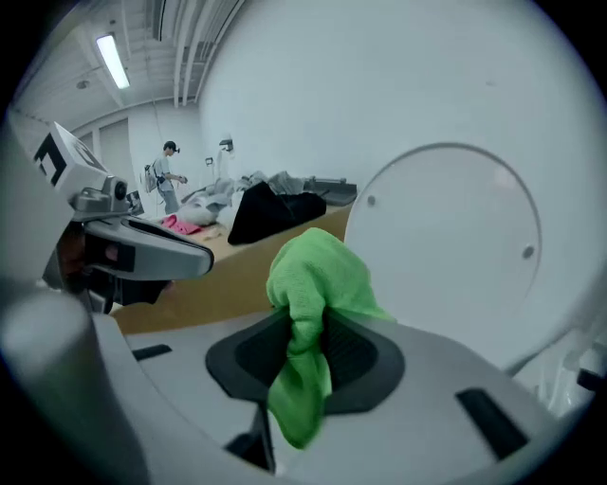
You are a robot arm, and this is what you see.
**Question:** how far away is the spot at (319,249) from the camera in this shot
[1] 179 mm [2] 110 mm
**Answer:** [2] 110 mm

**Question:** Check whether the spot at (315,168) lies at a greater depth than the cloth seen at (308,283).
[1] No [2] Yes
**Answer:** [2] Yes

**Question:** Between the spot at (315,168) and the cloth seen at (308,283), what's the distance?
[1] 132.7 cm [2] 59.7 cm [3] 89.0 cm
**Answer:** [2] 59.7 cm

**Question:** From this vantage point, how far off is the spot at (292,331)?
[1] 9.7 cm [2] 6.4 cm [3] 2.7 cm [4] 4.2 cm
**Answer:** [1] 9.7 cm

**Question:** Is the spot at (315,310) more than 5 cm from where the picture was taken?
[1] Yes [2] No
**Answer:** [1] Yes

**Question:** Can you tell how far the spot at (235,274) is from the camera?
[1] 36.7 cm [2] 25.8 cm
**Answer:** [2] 25.8 cm

